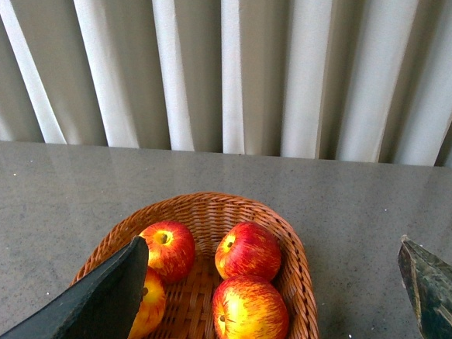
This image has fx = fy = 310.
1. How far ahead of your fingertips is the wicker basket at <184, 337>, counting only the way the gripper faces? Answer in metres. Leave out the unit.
0.115
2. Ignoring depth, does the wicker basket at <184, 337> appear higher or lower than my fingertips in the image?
lower
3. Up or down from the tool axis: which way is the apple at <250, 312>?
down
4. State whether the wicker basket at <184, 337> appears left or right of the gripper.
left
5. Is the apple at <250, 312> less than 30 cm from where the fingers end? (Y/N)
Y
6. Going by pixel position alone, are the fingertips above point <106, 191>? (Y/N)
N
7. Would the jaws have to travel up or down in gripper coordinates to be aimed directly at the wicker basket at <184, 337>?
down
